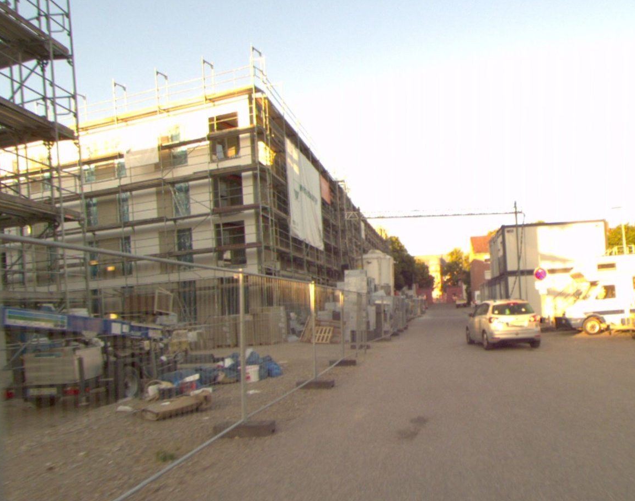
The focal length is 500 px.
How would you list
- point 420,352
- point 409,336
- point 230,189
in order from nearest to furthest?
point 420,352 < point 409,336 < point 230,189

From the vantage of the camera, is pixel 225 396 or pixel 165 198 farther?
pixel 165 198

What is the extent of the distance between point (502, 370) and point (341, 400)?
14.6 feet

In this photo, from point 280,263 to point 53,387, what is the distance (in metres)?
22.2

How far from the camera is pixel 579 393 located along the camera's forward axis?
7.53 metres

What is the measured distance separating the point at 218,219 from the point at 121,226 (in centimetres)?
670

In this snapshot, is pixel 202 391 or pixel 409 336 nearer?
pixel 202 391

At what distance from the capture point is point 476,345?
53.9 feet

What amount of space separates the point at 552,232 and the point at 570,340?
39.5 feet

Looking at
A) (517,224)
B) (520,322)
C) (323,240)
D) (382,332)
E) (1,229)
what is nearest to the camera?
(520,322)

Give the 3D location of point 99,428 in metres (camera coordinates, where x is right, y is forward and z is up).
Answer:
(-3.04, 7.93, -2.61)

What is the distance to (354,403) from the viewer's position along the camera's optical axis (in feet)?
27.2

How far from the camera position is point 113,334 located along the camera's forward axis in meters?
11.2

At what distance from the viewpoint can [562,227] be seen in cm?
2683

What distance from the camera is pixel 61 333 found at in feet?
32.1

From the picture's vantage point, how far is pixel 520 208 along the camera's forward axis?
2640 cm

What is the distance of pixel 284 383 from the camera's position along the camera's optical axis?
11.1 m

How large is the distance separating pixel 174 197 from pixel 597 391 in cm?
2725

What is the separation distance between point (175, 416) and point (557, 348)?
12.2 meters

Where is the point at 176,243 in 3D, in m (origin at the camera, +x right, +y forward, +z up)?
(-7.51, 31.15, 0.26)

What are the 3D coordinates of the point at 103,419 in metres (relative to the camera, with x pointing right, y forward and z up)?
(-3.23, 8.62, -2.70)

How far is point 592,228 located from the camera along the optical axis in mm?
26397

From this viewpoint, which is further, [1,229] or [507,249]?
[507,249]
